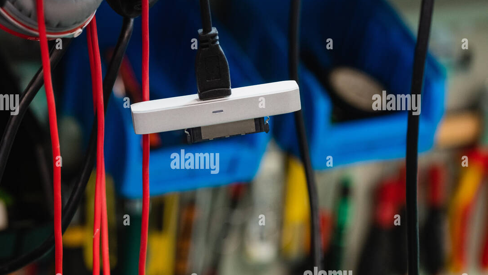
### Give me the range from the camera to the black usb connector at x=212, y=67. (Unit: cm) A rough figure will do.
~22 centimeters

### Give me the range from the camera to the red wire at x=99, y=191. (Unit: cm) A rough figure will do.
~23 centimeters

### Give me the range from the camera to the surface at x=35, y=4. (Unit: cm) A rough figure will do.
~20 centimeters

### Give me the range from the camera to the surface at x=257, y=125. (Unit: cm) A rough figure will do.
~22 centimeters

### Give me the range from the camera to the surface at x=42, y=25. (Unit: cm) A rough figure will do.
~20 centimeters

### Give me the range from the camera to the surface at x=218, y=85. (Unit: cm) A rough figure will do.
~21 centimeters

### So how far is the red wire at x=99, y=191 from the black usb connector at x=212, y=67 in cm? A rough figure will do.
~6 centimeters

